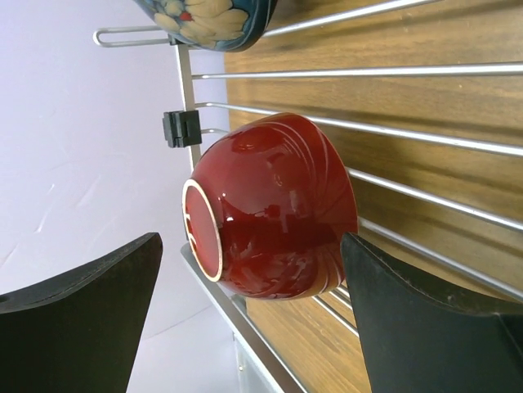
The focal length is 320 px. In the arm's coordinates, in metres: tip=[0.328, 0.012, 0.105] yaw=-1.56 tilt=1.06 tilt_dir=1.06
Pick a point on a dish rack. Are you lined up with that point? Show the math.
Dish rack: pixel (274, 372)
Going straight down, the gripper lands at: (258, 237)
Error right in the picture ~ 0.011 m
Error up in the picture ~ -0.083 m
Picture right, in the arm's axes = (cos(yaw), sin(yaw)) = (cos(-1.56), sin(-1.56)) = (0.011, -1.000)
Picture up, in the arm's axes = (-sin(yaw), cos(yaw)) = (1.000, 0.011)
Move = error right * picture right + error up * picture up = 0.011 * (0.011, -1.000) + (-0.083) * (1.000, 0.011) = (-0.083, -0.012) m
New position = tip + move = (0.328, 0.012) + (-0.083, -0.012) = (0.245, 0.000) m
Distance to move = sqrt((-0.083)**2 + (-0.012)**2) = 0.084 m
Lined up (within 0.02 m)? 0.084 >= 0.02, so no
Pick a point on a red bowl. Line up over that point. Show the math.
Red bowl: pixel (270, 204)
Going straight down, the gripper lands at: (258, 237)
Error right in the picture ~ -0.003 m
Error up in the picture ~ 0.015 m
Picture right, in the arm's axes = (cos(yaw), sin(yaw)) = (cos(-1.56), sin(-1.56)) = (0.011, -1.000)
Picture up, in the arm's axes = (-sin(yaw), cos(yaw)) = (1.000, 0.011)
Move = error right * picture right + error up * picture up = -0.003 * (0.011, -1.000) + 0.015 * (1.000, 0.011) = (0.015, 0.003) m
New position = tip + move = (0.328, 0.012) + (0.015, 0.003) = (0.343, 0.015) m
Distance to move = sqrt(0.015**2 + 0.003**2) = 0.015 m
Lined up before the move (within 0.02 m)? 0.015 < 0.02, so yes
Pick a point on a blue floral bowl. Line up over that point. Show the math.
Blue floral bowl: pixel (215, 24)
Going straight down, the gripper lands at: (258, 237)
Error right in the picture ~ -0.072 m
Error up in the picture ~ 0.095 m
Picture right, in the arm's axes = (cos(yaw), sin(yaw)) = (cos(-1.56), sin(-1.56)) = (0.011, -1.000)
Picture up, in the arm's axes = (-sin(yaw), cos(yaw)) = (1.000, 0.011)
Move = error right * picture right + error up * picture up = -0.072 * (0.011, -1.000) + 0.095 * (1.000, 0.011) = (0.094, 0.073) m
New position = tip + move = (0.328, 0.012) + (0.094, 0.073) = (0.422, 0.085) m
Distance to move = sqrt(0.094**2 + 0.073**2) = 0.119 m
Lined up before the move (within 0.02 m)? 0.119 >= 0.02, so no
